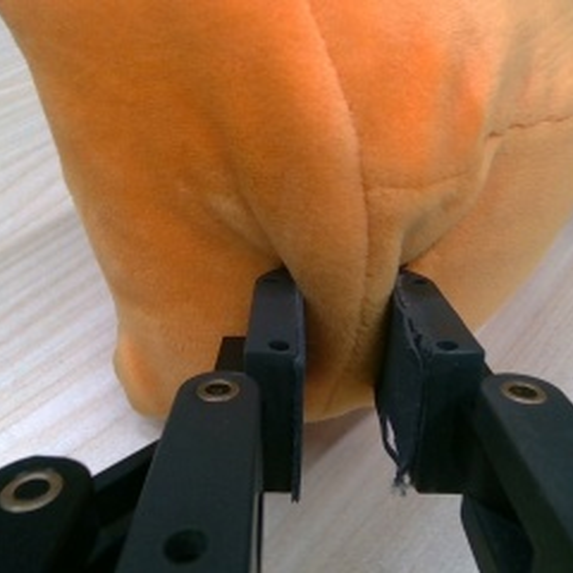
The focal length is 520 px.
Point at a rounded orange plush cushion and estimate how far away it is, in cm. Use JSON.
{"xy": [333, 137], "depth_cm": 7.8}
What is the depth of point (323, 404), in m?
0.10
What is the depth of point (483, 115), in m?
0.10
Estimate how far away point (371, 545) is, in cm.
12.2
